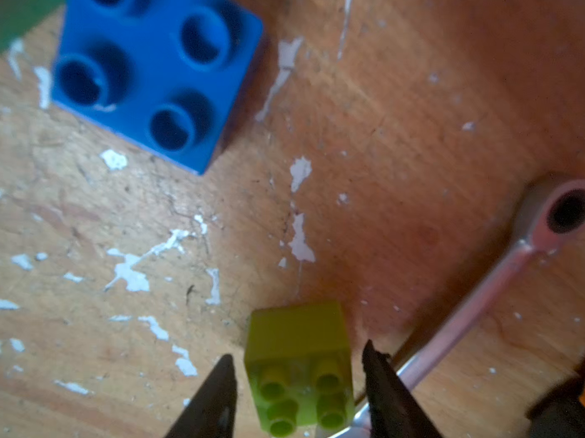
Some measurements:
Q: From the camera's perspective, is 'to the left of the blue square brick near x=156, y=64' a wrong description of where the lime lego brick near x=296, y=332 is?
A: yes
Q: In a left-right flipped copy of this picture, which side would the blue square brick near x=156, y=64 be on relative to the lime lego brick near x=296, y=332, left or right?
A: right
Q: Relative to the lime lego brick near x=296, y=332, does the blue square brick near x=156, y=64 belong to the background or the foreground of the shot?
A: the foreground
